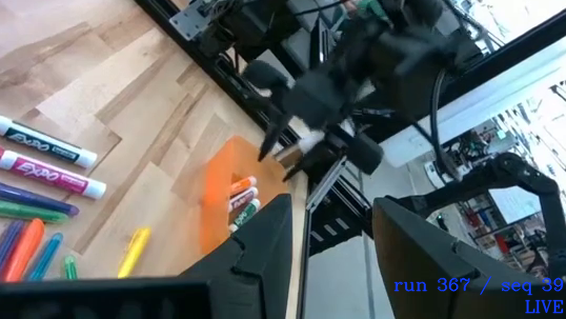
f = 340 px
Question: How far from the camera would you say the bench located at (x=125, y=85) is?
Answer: Depth: 49.7cm.

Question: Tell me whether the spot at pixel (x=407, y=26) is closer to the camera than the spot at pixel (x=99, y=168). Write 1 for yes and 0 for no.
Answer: 1

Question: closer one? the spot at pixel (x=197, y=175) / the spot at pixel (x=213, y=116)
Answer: That's the spot at pixel (x=197, y=175).

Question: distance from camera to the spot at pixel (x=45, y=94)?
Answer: 39.5cm from the camera.

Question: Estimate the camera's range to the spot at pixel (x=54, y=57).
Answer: The spot at pixel (x=54, y=57) sits about 42.8cm away.

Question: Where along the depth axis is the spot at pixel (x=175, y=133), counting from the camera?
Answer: It's 52.7cm away.

